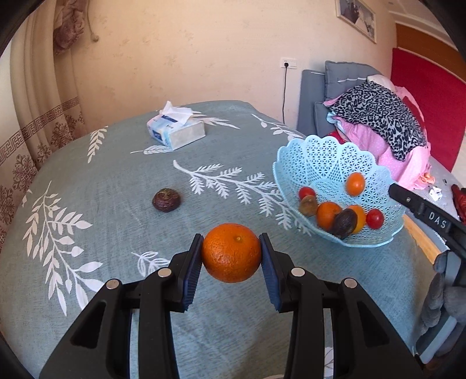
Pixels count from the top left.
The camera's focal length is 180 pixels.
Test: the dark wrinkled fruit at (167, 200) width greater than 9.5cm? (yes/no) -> no
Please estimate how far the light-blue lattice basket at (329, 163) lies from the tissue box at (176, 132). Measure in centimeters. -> ~30.5cm
